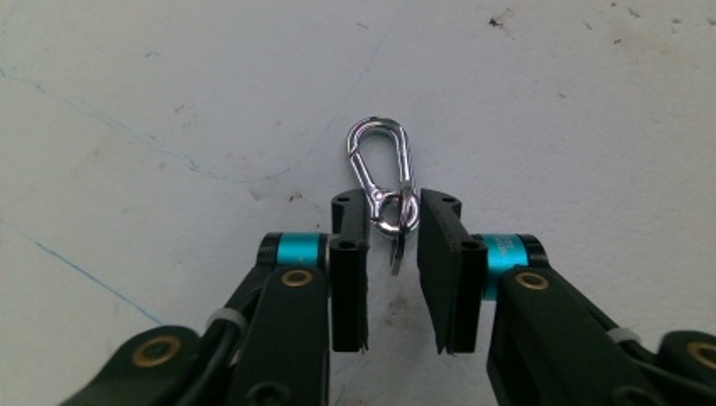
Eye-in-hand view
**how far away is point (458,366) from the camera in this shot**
approx. 11.6 cm

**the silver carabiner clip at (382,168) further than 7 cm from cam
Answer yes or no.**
yes

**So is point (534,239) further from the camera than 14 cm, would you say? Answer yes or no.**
no

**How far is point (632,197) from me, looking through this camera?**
approx. 13.0 cm

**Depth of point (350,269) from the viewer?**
approx. 7.6 cm

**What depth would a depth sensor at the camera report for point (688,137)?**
approx. 13.6 cm

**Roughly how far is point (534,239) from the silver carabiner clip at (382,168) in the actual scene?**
approx. 6.9 cm

